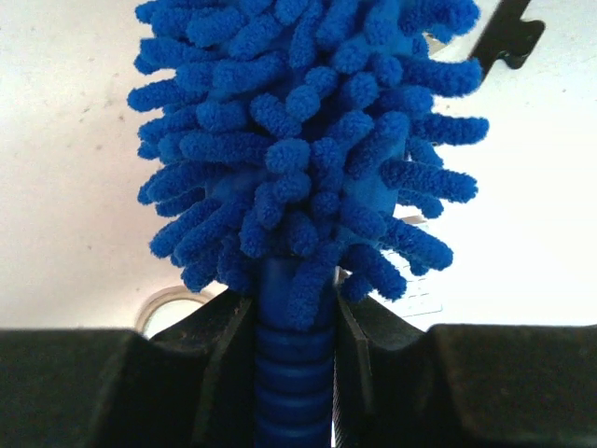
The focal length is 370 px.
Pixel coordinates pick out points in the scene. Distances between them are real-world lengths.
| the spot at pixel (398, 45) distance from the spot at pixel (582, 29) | 0.34 m |
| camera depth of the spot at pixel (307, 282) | 0.10 m |
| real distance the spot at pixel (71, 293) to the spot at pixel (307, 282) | 0.33 m |
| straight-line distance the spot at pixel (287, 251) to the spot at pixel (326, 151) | 0.03 m |
